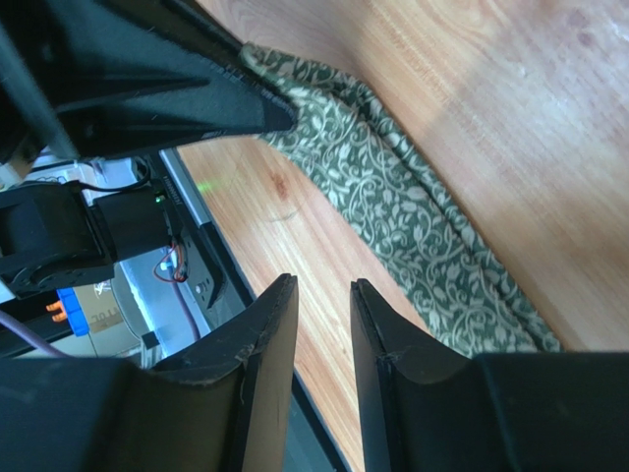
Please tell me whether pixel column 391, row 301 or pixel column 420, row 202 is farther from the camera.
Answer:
pixel column 391, row 301
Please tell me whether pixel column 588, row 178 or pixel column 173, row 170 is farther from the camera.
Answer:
pixel column 173, row 170
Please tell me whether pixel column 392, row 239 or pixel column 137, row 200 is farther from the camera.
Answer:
pixel column 137, row 200
